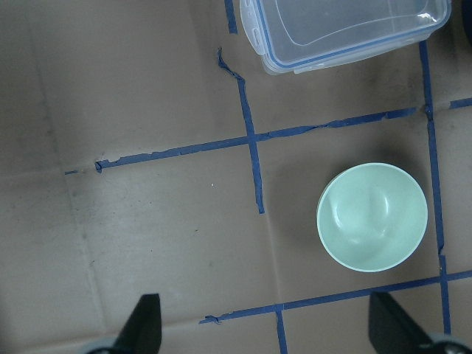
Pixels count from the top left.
Operator: Question for the scene: gripper goes 230 mm ahead in its facing direction — is the green bowl at (x=372, y=208) still beyond it?
Robot: Yep
Operator: Tell me whether the green bowl at (x=372, y=208) sits left of the fingers.
Robot: Nope
